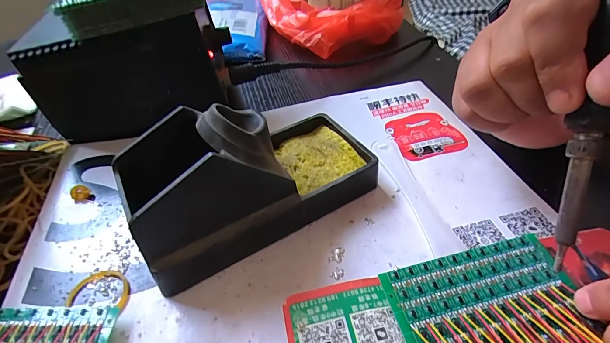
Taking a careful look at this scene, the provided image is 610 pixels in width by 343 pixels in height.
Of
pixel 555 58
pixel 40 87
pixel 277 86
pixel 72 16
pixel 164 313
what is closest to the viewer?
pixel 555 58

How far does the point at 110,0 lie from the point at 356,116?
0.201m

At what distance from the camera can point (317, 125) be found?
0.258m

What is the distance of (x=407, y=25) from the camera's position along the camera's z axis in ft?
1.335

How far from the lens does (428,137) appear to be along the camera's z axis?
264 millimetres

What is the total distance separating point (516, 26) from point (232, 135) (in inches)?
5.82

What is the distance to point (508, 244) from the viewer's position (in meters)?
0.180

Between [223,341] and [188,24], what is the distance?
213 mm

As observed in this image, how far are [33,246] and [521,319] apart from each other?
0.278 meters

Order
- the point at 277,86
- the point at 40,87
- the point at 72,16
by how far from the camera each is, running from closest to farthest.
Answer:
the point at 72,16, the point at 40,87, the point at 277,86

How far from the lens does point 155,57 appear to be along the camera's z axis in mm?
252

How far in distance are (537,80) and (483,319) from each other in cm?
11.5

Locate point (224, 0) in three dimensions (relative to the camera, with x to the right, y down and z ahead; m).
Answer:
(-0.110, -0.235, 0.446)

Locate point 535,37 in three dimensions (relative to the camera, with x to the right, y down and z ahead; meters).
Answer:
(0.099, -0.058, 0.141)

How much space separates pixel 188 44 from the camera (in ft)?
0.821

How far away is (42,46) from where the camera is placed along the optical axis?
0.770 feet

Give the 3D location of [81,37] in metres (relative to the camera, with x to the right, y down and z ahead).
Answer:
(-0.158, -0.095, 0.231)

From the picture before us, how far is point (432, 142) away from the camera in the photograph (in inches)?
10.18

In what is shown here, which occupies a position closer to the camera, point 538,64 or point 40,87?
point 538,64

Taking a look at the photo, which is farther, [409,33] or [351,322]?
[409,33]

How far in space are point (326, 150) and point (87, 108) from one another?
194 mm

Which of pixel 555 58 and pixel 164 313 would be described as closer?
pixel 555 58

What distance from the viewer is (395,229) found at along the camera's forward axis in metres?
0.205
